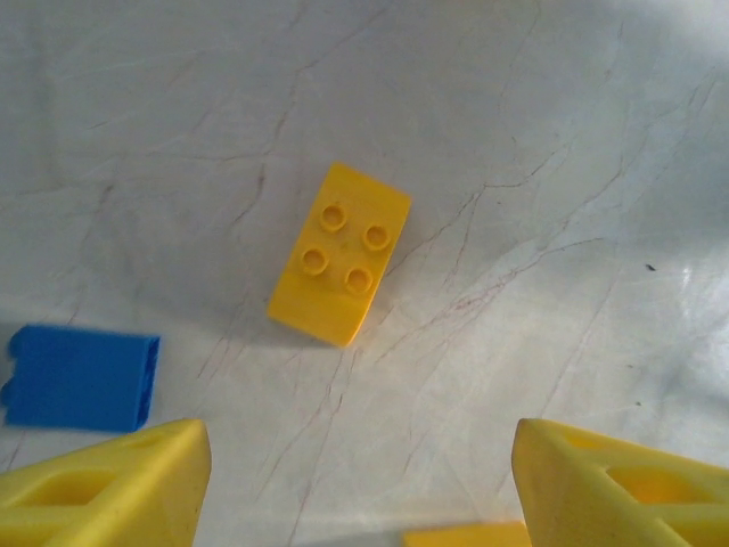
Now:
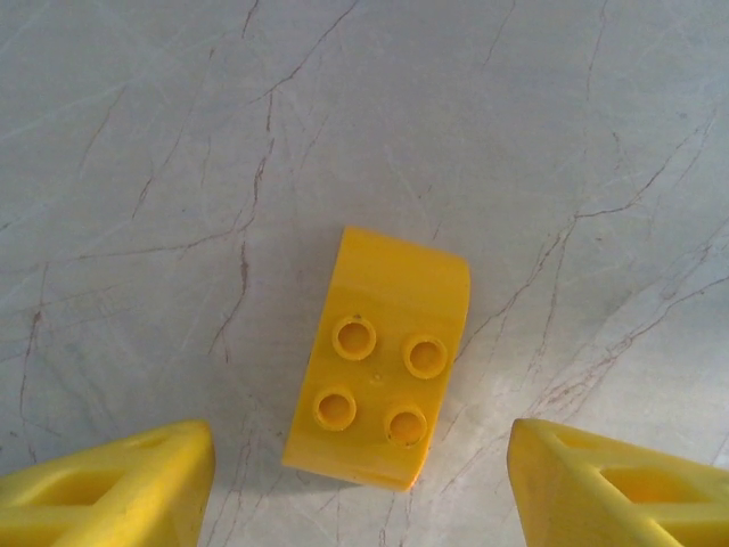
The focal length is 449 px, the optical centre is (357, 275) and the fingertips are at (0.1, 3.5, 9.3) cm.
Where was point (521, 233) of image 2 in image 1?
[448, 189]
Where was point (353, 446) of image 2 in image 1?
[320, 291]
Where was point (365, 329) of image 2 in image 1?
[340, 213]
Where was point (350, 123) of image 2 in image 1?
[345, 101]
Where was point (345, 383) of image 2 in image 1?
[322, 245]
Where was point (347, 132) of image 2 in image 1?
[343, 106]
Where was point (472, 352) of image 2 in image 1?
[407, 264]
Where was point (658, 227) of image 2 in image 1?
[538, 202]
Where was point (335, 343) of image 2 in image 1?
[320, 217]
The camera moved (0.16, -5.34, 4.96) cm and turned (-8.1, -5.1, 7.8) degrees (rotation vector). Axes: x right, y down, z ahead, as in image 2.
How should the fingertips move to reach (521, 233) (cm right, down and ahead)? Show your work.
In image 1: (448, 189)
Lens distortion: small
With the camera's turn undone = (448, 189) rotated by (8.1, 5.1, -7.8) degrees = (477, 103)
Shift in y = 103 - 233 = -130 px
Pixels from centre = 103 - 275 = -172 px
Depth = (focal length * move down - pixels from centre * move ahead) / shift = (449 * (-5.34) - (-172) * 4.96) / (-130) = (-2397.66 - (-853.12)) / (-130) = -1544.54 / (-130) = 11.9 cm
Right of the camera = (x - centre x) * depth / focal length = (521 - 357) * 11.9 / 449 = 4.3 cm
Down from the camera = (y - centre y) * depth / focal length = (233 - 275) * 11.9 / 449 = -1.1 cm
From the fingertips = (right, down, depth) - fingertips = (4.3, -1.1, 11.9) - (0.1, 3.5, 9.3) = (4.2, -4.6, 2.6) cm
Is that point where the fingertips would close? no
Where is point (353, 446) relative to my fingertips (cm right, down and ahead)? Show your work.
In image 1: (320, 291)
Lens distortion: small
With the camera's turn undone = (320, 291) rotated by (8.1, 5.1, -7.8) degrees = (358, 230)
Shift in y = 230 - 446 = -216 px
Pixels from centre = 230 - 275 = -45 px
Depth = (focal length * move down - pixels from centre * move ahead) / shift = (449 * (-5.34) - (-45) * 4.96) / (-216) = (-2397.66 - (-223.2)) / (-216) = -2174.46 / (-216) = 10.1 cm
Right of the camera = (x - centre x) * depth / focal length = (353 - 357) * 10.1 / 449 = -0.1 cm
Down from the camera = (y - centre y) * depth / focal length = (446 - 275) * 10.1 / 449 = 3.8 cm
From the fingertips = (right, down, depth) - fingertips = (-0.1, 3.8, 10.1) - (0.1, 3.5, 9.3) = (-0.2, 0.3, 0.8) cm
Is that point where the fingertips would close? maybe
